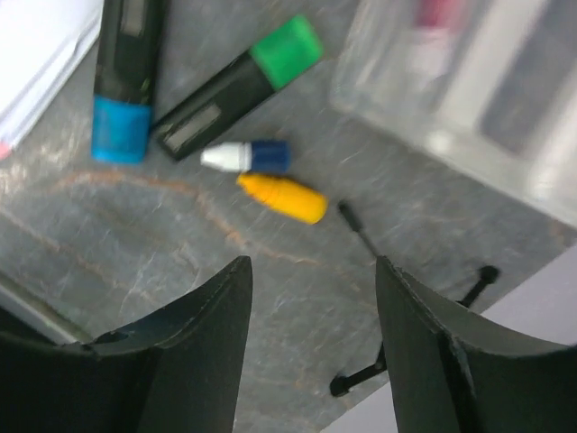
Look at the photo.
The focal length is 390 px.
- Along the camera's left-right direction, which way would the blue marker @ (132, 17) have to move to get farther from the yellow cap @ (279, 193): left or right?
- Left.
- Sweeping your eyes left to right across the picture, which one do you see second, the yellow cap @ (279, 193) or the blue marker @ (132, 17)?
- The yellow cap.
